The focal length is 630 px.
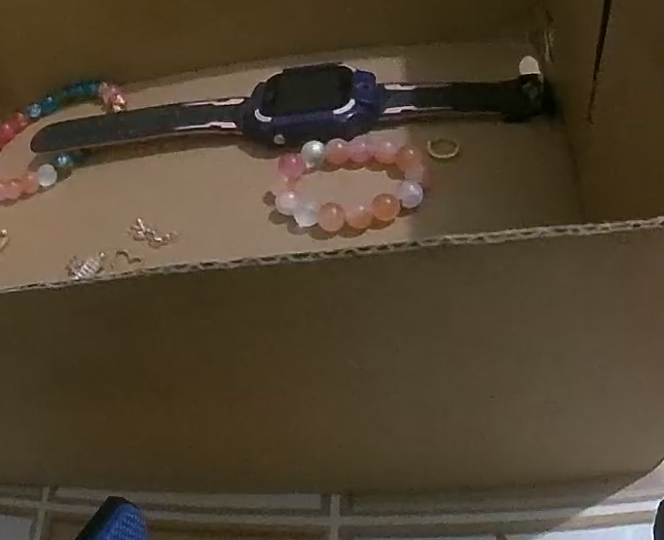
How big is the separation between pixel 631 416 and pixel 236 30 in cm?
25.1

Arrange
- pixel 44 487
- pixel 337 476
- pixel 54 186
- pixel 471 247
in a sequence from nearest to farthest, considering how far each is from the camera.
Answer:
pixel 471 247 < pixel 337 476 < pixel 44 487 < pixel 54 186

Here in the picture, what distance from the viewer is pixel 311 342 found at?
0.10 m

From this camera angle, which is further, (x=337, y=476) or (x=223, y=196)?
(x=223, y=196)

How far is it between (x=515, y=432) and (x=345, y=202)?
5.01 inches

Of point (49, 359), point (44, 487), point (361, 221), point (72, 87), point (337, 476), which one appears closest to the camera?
point (49, 359)

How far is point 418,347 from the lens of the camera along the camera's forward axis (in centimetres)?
9.6

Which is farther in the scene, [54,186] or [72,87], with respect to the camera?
[72,87]

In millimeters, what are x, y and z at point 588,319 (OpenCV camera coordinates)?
(37, 7, 87)

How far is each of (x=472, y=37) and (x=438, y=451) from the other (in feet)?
0.72

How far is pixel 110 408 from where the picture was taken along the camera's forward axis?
0.401ft

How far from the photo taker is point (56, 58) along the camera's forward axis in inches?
11.80

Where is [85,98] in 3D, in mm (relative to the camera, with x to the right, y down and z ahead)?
(-133, -94, 315)

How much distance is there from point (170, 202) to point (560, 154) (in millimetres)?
157

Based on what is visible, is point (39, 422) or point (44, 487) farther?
point (44, 487)

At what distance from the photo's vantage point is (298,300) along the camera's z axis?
3.38 inches

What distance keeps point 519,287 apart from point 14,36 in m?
0.31

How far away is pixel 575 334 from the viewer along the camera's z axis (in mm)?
91

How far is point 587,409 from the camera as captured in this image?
115 mm

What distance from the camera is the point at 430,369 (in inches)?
4.00

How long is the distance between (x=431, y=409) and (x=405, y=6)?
0.722 feet

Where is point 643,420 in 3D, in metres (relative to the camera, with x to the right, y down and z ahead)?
(0.066, 0.031, 0.120)

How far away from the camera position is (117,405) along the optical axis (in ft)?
0.40
